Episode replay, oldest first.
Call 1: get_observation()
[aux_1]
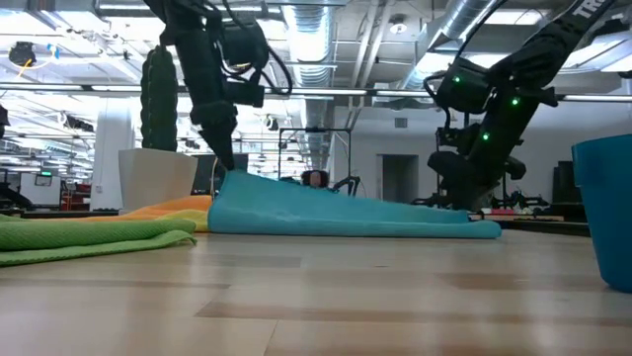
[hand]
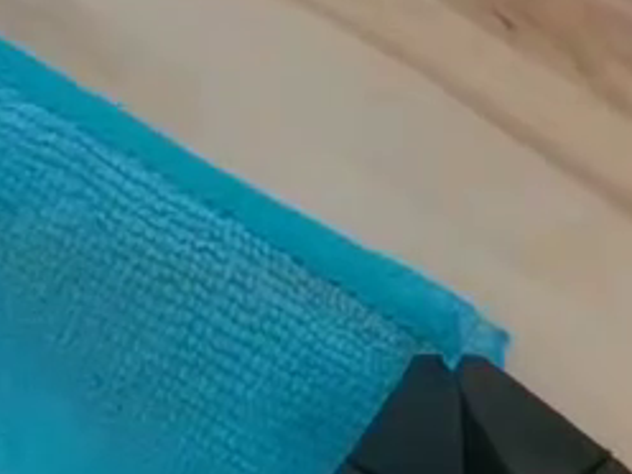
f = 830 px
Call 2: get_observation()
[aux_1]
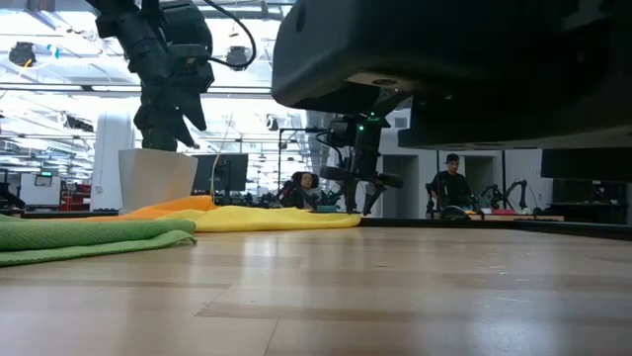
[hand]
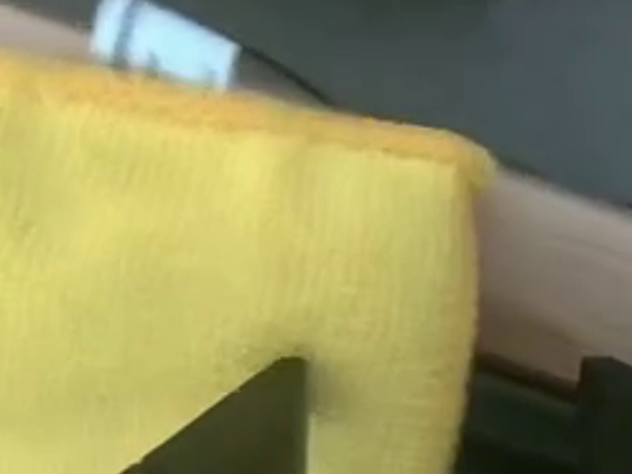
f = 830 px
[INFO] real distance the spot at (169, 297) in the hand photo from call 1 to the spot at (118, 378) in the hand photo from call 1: 1.6 cm
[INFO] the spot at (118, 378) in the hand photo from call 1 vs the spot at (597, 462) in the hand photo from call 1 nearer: The spot at (597, 462) in the hand photo from call 1
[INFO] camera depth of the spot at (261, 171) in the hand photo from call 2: 11.4 cm
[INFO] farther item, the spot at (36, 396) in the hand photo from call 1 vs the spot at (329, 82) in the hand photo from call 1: The spot at (329, 82) in the hand photo from call 1
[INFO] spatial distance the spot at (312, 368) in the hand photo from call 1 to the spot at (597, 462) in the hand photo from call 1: 7.6 cm
